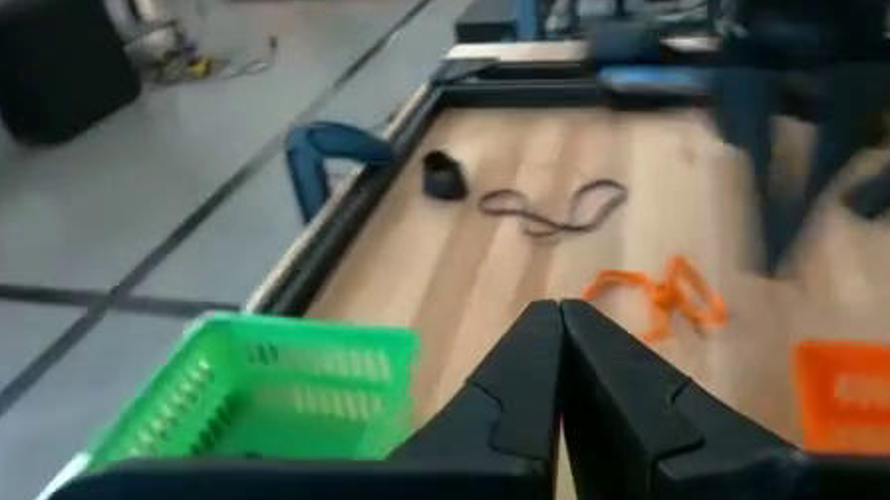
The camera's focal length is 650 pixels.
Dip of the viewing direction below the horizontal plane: 36°
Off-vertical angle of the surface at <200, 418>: 9°
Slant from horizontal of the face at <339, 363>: 79°
